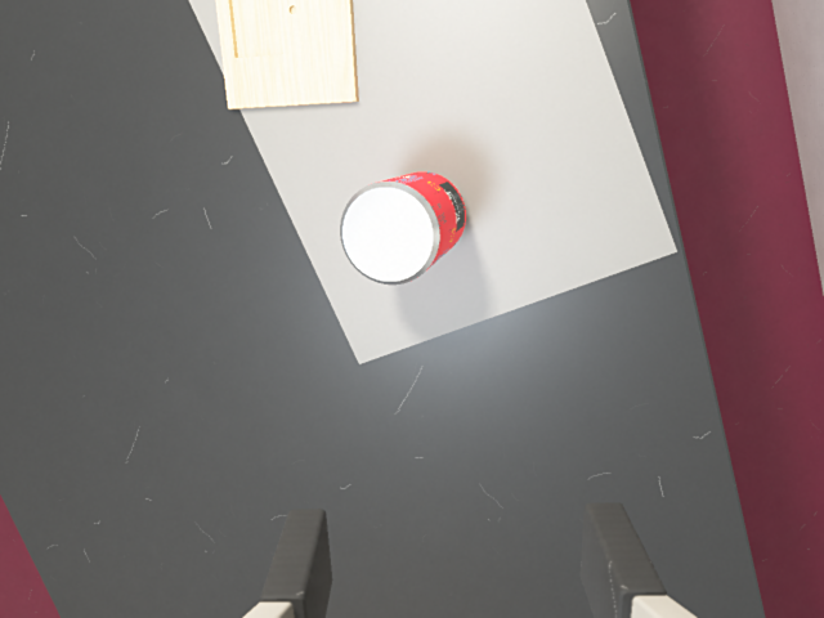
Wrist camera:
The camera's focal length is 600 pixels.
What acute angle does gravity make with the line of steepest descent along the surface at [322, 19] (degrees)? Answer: Approx. 90°.
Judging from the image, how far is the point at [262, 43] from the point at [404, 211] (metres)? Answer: Approx. 0.23 m.
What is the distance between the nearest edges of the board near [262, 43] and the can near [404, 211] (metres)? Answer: Approx. 0.07 m.
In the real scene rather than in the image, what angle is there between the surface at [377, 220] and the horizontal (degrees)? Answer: Approx. 0°.
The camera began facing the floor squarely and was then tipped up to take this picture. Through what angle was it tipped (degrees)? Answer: Approx. 22°.
